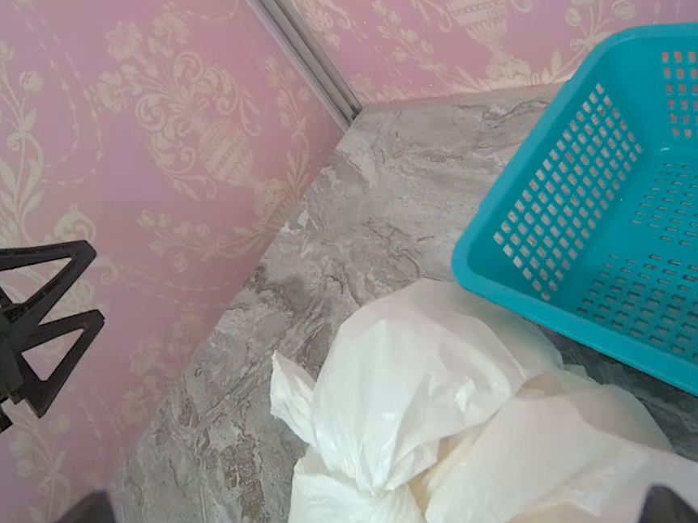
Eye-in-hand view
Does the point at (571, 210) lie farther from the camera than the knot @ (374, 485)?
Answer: Yes.
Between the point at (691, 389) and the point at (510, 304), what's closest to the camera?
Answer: The point at (691, 389).
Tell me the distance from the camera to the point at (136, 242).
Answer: 767 millimeters.
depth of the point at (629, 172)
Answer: 490 millimeters.
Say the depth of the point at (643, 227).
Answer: 460 millimeters.
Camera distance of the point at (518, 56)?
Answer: 671 millimeters.
